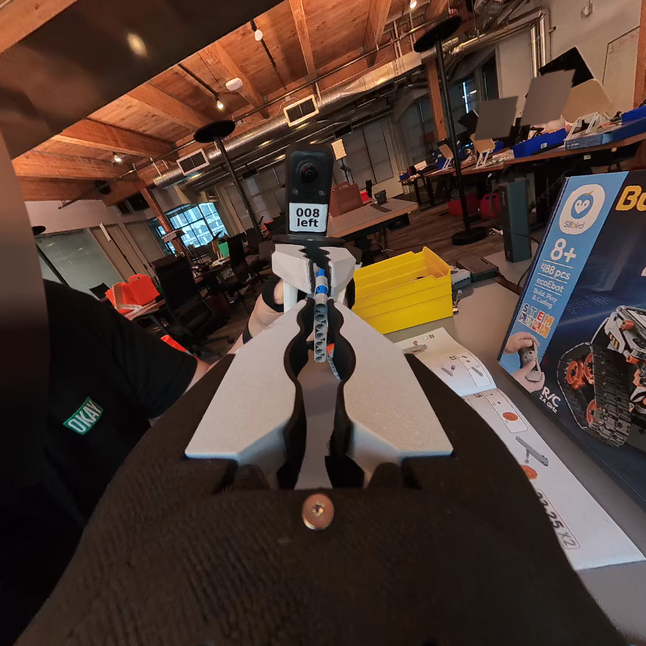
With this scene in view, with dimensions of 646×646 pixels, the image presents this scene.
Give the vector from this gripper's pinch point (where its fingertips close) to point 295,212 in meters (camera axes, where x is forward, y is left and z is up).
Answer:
(0.122, 0.026, 0.099)

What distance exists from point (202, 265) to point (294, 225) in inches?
168.98

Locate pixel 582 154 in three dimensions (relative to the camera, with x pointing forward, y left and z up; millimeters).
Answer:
(1754, -1678, 1088)

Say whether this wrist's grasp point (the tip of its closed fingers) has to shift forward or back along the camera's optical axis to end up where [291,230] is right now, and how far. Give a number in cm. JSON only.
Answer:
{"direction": "forward", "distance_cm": 13.3}

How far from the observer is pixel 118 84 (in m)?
2.373

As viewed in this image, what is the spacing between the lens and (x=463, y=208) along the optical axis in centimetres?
300.1

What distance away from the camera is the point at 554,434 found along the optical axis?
28.3cm

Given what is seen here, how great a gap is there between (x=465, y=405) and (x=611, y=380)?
0.247m

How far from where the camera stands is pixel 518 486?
5.8cm

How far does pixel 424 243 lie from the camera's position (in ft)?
12.232

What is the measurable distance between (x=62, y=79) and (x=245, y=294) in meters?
2.943

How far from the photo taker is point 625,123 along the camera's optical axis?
148.4 cm

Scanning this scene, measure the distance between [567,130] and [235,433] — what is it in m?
3.127

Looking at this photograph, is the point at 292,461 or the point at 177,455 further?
the point at 292,461

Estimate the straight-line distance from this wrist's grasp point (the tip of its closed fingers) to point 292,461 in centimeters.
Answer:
28.8

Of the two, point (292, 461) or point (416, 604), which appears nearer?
point (416, 604)

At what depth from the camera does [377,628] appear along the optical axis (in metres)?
0.038

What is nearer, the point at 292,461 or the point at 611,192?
the point at 611,192

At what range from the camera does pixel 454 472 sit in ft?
0.197

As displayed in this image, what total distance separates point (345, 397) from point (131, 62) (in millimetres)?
3533

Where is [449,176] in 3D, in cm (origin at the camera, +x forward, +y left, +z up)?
(403.8, -187.8, 218.3)

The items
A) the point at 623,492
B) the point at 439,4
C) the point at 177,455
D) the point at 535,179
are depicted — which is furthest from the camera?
the point at 439,4

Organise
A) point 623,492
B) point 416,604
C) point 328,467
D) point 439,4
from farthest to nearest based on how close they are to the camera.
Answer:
point 439,4 > point 328,467 > point 623,492 > point 416,604

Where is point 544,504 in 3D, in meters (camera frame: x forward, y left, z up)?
(0.234, -0.191, -0.156)

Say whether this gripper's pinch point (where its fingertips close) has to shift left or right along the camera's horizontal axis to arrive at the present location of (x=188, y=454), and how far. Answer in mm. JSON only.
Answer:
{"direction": "left", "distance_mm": 30}

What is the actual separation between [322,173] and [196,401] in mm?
243

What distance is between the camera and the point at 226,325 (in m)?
3.676
